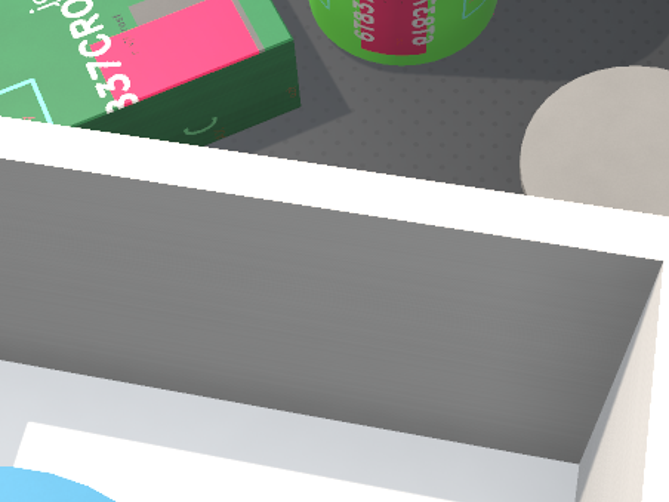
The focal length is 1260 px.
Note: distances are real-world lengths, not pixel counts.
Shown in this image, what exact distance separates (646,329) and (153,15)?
27.1 centimetres

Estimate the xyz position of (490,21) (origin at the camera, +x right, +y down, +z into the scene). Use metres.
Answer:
(0.072, -0.105, 0.579)

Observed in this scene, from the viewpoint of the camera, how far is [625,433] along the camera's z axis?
352mm

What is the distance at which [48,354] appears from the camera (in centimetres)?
48.9

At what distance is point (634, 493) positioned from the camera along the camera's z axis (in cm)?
31.5

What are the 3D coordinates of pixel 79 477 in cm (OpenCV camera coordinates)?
(-9.8, 8.7, 48.2)

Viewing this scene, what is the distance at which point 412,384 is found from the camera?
43.9cm

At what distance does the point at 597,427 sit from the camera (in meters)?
0.432

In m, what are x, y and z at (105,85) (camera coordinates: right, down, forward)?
(-0.093, -0.067, 0.509)

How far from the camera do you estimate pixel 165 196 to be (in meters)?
0.353

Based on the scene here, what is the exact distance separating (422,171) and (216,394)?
0.134 m

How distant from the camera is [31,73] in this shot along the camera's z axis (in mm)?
514

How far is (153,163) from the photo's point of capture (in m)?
0.349

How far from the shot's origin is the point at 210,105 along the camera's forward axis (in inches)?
20.86
